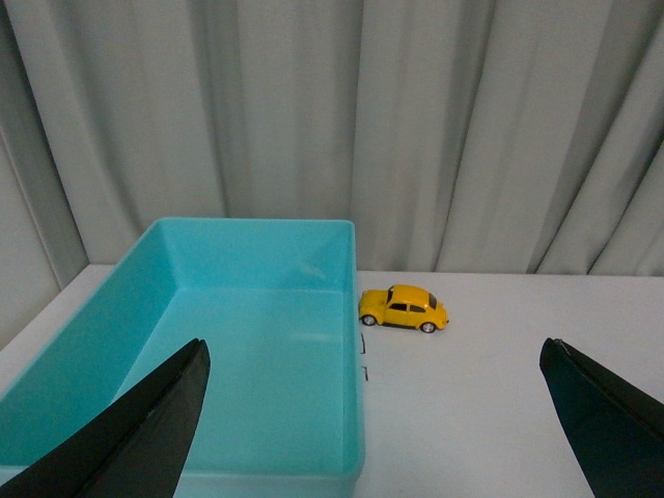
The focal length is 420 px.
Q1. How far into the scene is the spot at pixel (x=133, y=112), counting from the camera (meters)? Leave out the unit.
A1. 0.482

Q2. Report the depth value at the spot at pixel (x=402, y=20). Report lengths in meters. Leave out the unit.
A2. 0.411

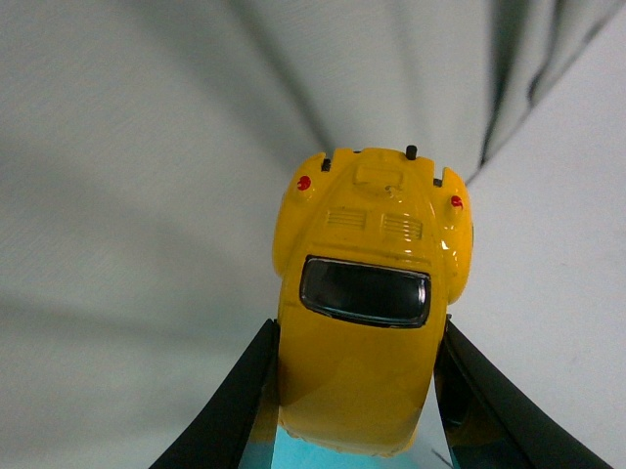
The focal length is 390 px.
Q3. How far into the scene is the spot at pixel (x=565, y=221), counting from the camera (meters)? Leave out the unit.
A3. 0.357

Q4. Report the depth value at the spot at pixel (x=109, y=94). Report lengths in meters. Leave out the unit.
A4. 0.113

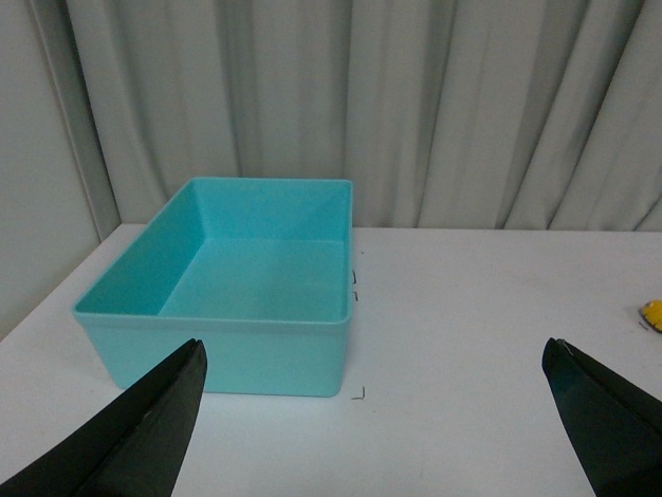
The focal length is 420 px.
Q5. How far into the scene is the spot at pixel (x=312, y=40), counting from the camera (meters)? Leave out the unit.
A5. 0.541

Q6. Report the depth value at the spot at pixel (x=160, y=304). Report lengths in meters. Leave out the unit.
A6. 0.503

